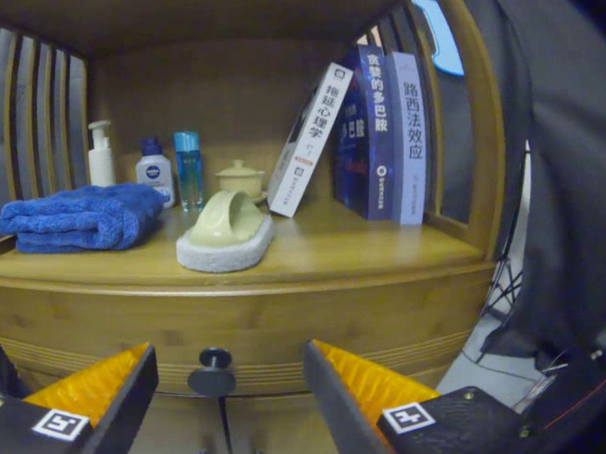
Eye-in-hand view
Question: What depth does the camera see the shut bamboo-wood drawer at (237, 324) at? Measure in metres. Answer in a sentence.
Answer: The range from the camera to the shut bamboo-wood drawer at (237, 324) is 0.222 m.

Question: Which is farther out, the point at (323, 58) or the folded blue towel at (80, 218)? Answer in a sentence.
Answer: Between the point at (323, 58) and the folded blue towel at (80, 218), the one lying at greater depth is the point at (323, 58).

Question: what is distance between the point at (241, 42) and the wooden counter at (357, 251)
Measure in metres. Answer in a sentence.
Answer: The direct distance between the point at (241, 42) and the wooden counter at (357, 251) works out to 0.511 m.

